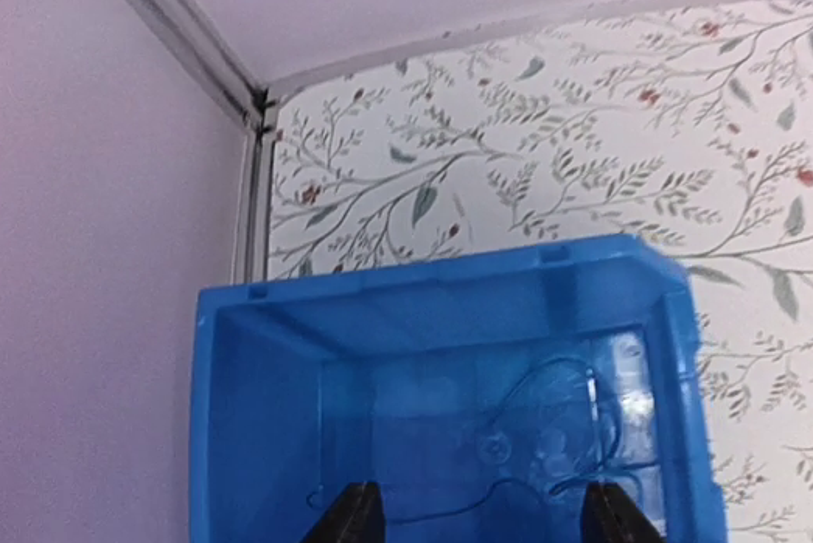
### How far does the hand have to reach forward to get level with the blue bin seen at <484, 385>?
0.174 m

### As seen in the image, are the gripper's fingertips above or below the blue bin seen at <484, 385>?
below

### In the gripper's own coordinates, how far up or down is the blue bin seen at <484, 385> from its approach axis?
down: 0.120 m

